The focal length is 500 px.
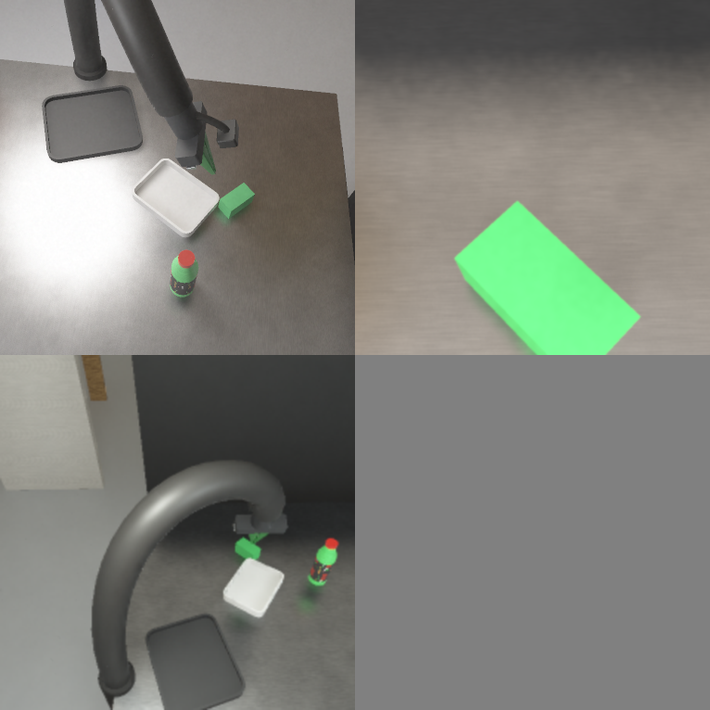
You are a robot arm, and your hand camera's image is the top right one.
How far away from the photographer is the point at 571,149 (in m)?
0.278

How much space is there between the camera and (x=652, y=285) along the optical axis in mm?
246

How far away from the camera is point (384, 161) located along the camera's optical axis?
27.4cm

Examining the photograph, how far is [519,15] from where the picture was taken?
0.318m

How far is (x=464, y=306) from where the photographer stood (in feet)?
0.789

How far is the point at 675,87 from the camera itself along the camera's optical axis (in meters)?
0.296

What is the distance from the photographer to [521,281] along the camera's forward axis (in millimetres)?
206

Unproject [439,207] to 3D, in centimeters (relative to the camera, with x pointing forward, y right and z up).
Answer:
(26.3, -5.0, -1.6)

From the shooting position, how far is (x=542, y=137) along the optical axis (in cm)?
28.1

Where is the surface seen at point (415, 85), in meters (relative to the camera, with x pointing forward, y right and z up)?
(0.296, -0.069, 0.054)

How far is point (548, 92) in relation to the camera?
0.965 ft

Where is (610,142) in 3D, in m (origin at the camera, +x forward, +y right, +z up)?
(0.280, 0.043, 0.019)
